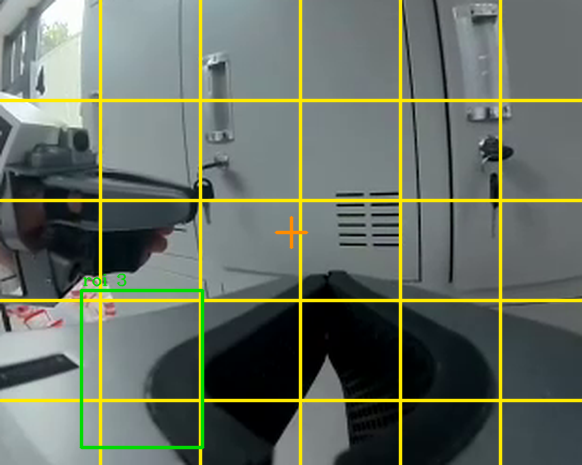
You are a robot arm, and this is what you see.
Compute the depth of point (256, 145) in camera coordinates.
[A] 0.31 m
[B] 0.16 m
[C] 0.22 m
A

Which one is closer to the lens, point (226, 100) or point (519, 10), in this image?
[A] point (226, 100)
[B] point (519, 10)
B

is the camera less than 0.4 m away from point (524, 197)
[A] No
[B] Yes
B

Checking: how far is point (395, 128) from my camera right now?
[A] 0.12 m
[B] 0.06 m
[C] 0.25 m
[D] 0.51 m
C

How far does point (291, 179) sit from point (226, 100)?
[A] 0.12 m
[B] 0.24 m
A

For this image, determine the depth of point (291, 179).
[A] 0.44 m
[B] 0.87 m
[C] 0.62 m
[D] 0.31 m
D

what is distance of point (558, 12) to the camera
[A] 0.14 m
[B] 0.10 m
A

